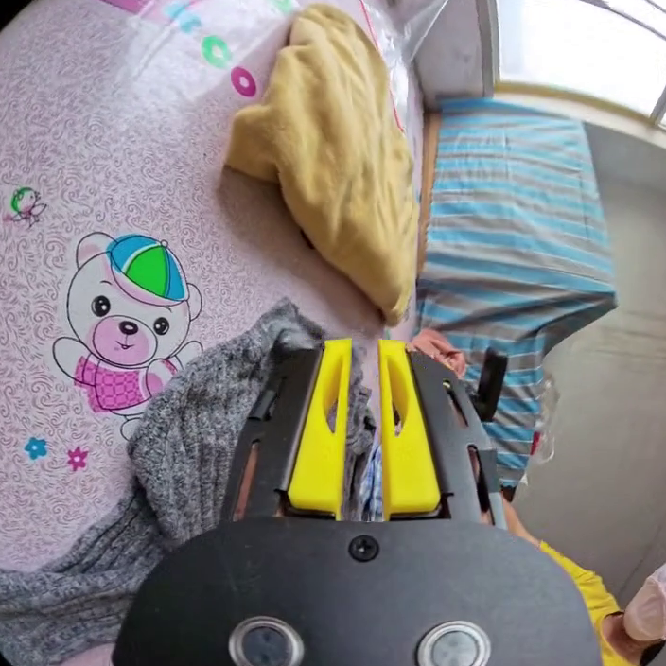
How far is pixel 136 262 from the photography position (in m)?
0.158

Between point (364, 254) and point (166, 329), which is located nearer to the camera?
point (166, 329)

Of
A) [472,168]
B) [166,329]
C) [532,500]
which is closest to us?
[166,329]

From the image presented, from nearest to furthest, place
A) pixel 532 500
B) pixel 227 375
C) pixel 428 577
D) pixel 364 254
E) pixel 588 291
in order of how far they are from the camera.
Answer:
pixel 428 577
pixel 227 375
pixel 364 254
pixel 588 291
pixel 532 500

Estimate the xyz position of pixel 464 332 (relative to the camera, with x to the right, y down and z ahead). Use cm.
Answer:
(63.0, -0.8, 117.7)

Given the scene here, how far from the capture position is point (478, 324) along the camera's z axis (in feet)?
3.758

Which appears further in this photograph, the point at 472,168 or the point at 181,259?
the point at 472,168

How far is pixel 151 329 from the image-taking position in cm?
17.4

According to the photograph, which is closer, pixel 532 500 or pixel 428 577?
pixel 428 577

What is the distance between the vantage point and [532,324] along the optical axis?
3.318 ft

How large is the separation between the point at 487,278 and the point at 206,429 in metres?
1.213

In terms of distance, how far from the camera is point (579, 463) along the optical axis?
1256 mm

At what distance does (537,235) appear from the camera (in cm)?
95.7

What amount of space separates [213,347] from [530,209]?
141.7 centimetres

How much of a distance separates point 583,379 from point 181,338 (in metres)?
2.216

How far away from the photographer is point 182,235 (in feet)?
0.622

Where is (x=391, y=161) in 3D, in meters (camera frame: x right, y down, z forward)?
(0.103, -0.325, 0.437)

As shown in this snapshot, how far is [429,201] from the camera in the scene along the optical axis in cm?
119.0

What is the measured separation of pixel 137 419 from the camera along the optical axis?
6.31 inches

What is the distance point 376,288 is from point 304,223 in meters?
0.211

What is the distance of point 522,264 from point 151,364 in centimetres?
131.3

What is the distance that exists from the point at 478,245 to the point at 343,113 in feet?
3.516

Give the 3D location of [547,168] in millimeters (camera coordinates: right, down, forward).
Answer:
(1082, -879, 943)
